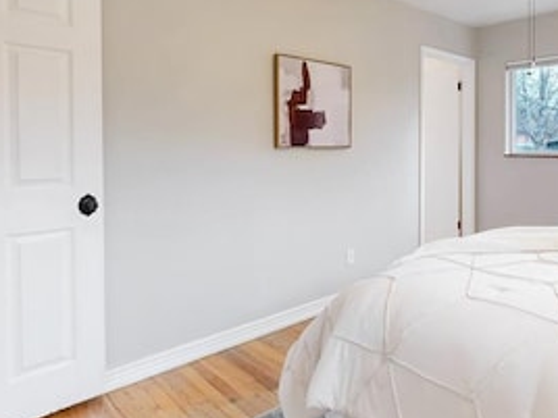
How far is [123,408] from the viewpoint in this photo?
8.32ft

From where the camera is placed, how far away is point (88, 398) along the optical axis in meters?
2.60

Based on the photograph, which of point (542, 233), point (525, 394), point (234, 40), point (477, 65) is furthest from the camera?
point (477, 65)

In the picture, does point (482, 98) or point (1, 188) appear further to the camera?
point (482, 98)

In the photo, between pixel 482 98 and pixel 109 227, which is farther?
pixel 482 98

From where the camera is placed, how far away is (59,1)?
2303mm

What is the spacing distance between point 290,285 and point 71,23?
6.22ft

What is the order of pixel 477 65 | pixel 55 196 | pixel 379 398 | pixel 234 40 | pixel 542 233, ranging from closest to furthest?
pixel 379 398, pixel 542 233, pixel 55 196, pixel 234 40, pixel 477 65

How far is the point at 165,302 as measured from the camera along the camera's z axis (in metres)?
2.85

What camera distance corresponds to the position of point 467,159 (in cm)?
430

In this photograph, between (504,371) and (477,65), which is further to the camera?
(477,65)

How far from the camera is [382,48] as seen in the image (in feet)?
11.6

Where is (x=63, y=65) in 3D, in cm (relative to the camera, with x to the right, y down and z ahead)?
(-86, -64, 234)

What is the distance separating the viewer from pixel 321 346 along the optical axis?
1826 mm

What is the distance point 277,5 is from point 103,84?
1.13 m

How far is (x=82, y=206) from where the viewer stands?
8.05 ft

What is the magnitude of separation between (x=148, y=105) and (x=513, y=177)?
3.05 meters

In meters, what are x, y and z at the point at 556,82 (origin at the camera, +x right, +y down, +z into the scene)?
(2.40, -1.09, 3.56)

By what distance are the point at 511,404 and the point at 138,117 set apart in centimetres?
217

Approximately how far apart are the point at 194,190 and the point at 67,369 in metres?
0.96

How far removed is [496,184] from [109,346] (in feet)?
10.6

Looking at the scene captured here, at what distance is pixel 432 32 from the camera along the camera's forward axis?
381cm

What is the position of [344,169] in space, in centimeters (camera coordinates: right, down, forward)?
(51, -29, 347)
